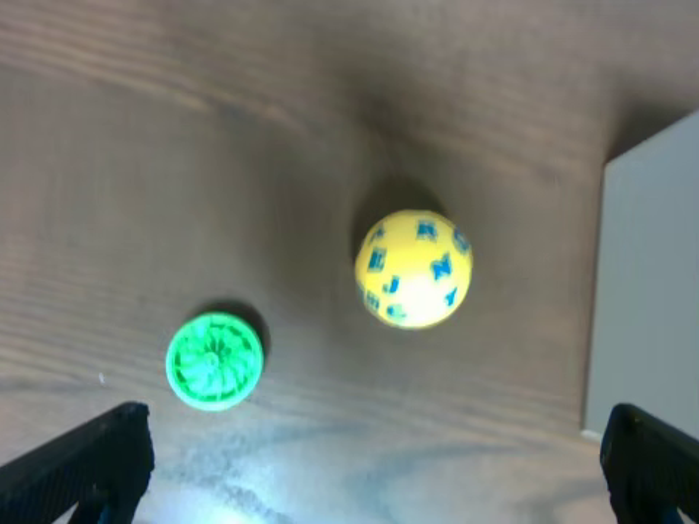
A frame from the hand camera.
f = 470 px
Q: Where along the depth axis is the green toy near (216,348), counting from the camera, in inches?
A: 10.3 inches.
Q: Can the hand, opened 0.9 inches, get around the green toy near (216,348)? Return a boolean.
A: False
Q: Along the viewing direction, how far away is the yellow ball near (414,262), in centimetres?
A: 24.1 centimetres.
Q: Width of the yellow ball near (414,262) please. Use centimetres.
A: 6.2 centimetres.
